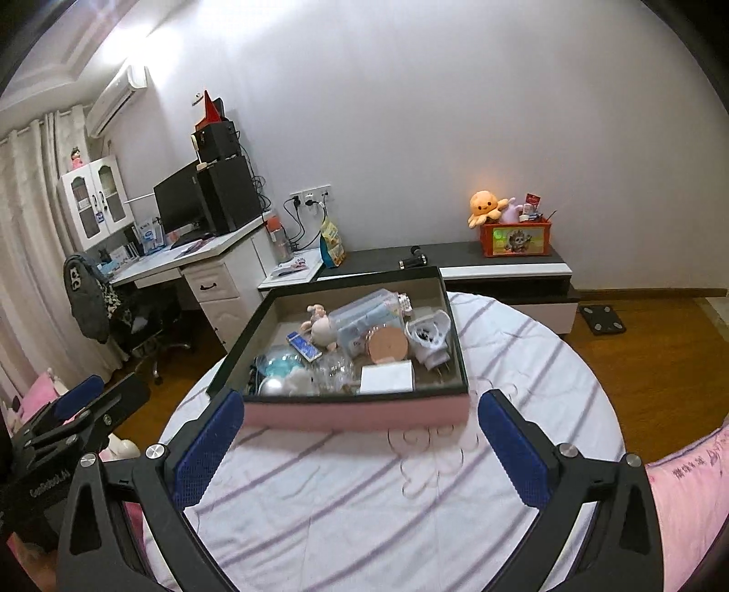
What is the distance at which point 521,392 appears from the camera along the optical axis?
0.833 ft

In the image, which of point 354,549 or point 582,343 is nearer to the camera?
point 354,549

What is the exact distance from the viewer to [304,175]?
4.428 feet

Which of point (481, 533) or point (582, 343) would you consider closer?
point (481, 533)

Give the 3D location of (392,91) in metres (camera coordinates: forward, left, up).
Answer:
(1.011, -0.159, 1.035)

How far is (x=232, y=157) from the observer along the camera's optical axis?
1176 mm

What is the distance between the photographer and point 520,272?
1010mm

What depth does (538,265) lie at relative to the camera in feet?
3.348

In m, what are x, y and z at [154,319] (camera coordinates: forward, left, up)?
(1.537, 1.382, -0.047)

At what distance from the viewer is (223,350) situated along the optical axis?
1729 millimetres

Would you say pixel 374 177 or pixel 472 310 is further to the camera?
pixel 374 177

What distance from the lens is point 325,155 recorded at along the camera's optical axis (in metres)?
1.267

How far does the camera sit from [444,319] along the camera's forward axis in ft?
1.005

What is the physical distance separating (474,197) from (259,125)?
118.0 centimetres

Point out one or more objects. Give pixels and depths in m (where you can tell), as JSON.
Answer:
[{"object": "clear glass bottle", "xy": [336, 364]}, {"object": "striped tablecloth", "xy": [365, 501], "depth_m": 0.205}, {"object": "white card", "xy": [387, 378], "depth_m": 0.256}, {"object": "low dark cabinet", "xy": [501, 264], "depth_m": 1.089}, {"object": "clear plastic case", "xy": [365, 317]}, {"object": "rose-gold cylinder", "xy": [387, 346], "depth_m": 0.293}]

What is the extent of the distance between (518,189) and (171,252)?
197.9cm

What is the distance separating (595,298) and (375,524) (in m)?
1.836

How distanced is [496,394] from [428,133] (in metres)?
1.356
